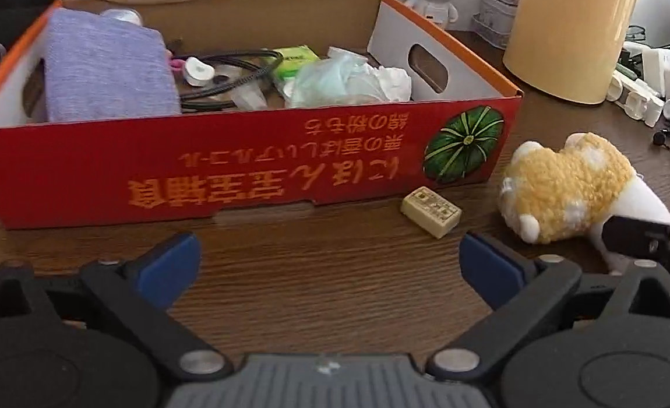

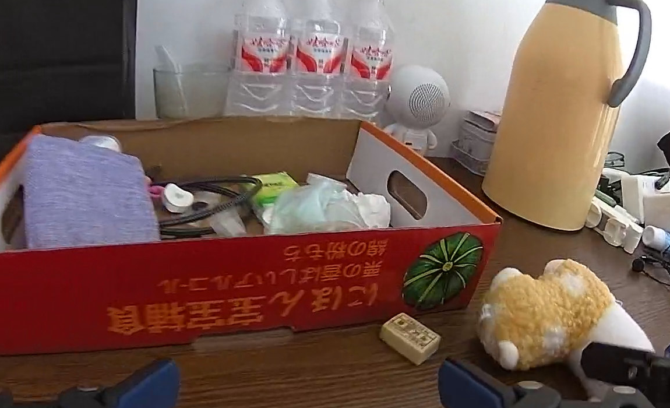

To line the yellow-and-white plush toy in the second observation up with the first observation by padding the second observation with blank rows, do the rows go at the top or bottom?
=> bottom
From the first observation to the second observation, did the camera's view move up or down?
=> up
